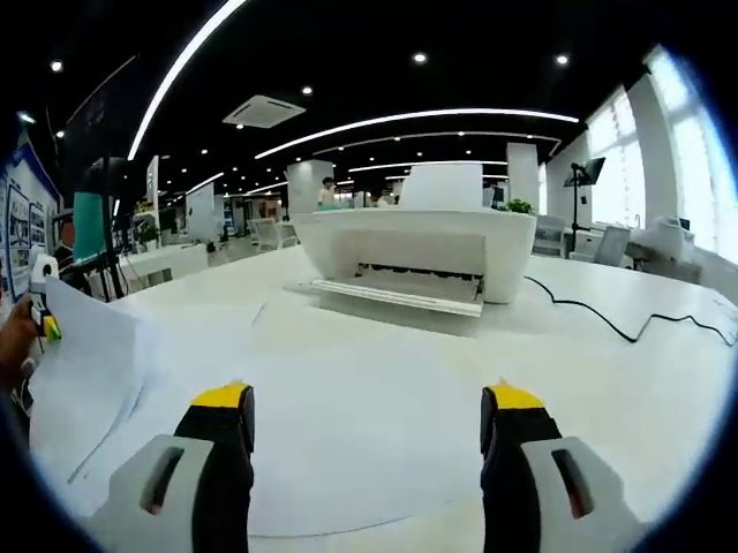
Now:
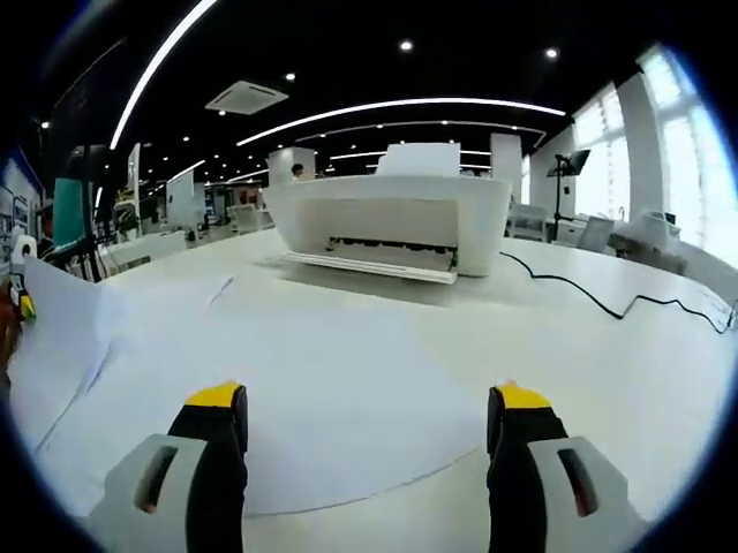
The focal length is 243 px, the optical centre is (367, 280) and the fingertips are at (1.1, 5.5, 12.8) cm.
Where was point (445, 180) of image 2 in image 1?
[473, 214]
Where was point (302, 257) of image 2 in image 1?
[334, 286]
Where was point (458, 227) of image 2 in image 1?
[485, 259]
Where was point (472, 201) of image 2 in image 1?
[498, 233]
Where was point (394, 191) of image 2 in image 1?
[423, 224]
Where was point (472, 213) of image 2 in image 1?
[498, 245]
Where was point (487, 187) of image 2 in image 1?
[513, 220]
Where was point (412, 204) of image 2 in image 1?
[440, 236]
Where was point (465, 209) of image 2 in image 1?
[492, 241]
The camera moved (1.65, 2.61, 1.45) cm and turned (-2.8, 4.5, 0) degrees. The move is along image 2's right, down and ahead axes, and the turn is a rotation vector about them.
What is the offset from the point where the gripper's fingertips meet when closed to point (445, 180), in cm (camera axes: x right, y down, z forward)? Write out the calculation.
Same point in image 1: (473, 214)
Lens distortion: too large to triangulate
Depth ≈ 26.6 cm
Right of the camera ≈ 9.5 cm
Down from the camera ≈ -12.1 cm
Offset = (right, down, depth) − fingertips = (9.5, -12.1, 26.6) − (1.1, 5.5, 12.8) = (8.4, -17.6, 13.8) cm
Between the fingers? no
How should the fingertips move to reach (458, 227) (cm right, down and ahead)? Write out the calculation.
Same point in image 1: (485, 259)
Lens distortion: too large to triangulate
Depth ≈ 31.0 cm
Right of the camera ≈ 12.4 cm
Down from the camera ≈ -7.2 cm
Offset = (right, down, depth) − fingertips = (12.4, -7.2, 31.0) − (1.1, 5.5, 12.8) = (11.3, -12.7, 18.2) cm
Between the fingers? no
